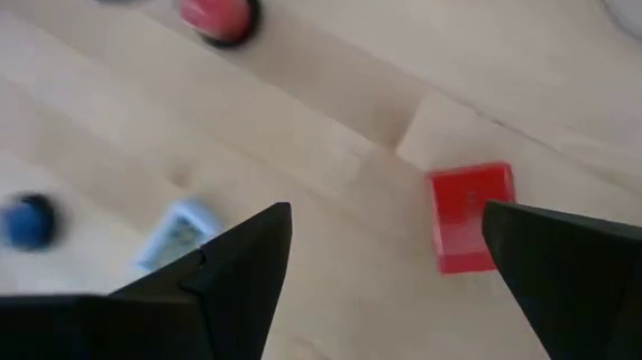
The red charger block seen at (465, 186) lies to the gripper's right.
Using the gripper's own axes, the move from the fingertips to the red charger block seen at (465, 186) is 0.051 m to the right, 0.033 m down and 0.094 m forward.
